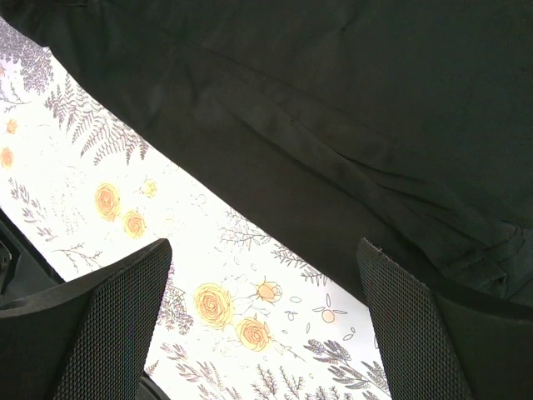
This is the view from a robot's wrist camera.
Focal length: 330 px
Which side of the image would the table cover at (256,325) move toward on its way to the black cloth at (345,121), the left or the right?
Options: right | left

right

In this photo, which way must the table cover at (256,325) travel vertically to reach the black cloth at (345,121): up or down?
Options: up | down

up

